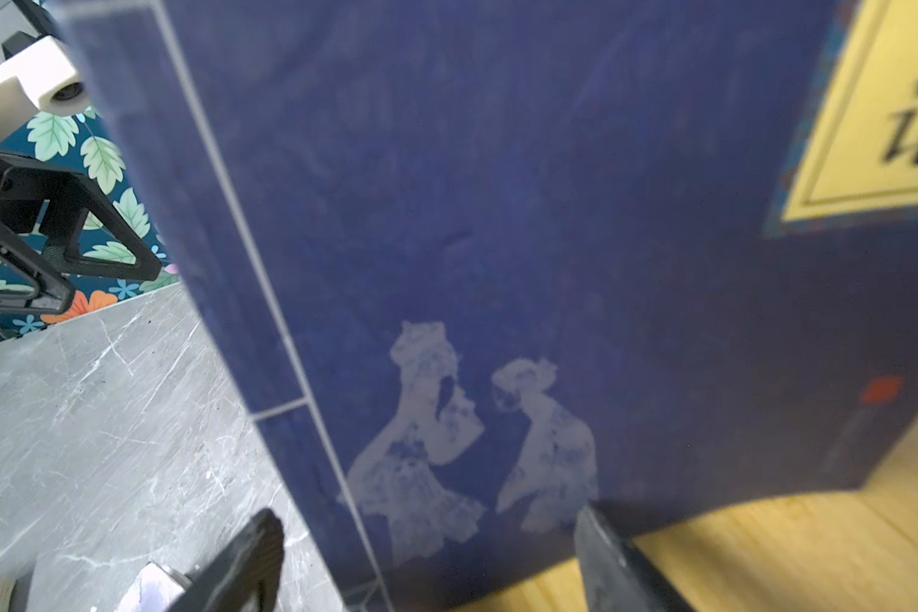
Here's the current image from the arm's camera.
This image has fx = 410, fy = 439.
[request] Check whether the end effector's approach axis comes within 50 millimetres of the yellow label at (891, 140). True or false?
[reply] false
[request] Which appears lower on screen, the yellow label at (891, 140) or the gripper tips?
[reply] In the picture, the gripper tips appear lower than the yellow label at (891, 140).
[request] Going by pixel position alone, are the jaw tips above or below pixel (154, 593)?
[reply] In the picture, the jaw tips are above pixel (154, 593).
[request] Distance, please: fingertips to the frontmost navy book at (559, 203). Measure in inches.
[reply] Around 3.0 inches, I'd say.
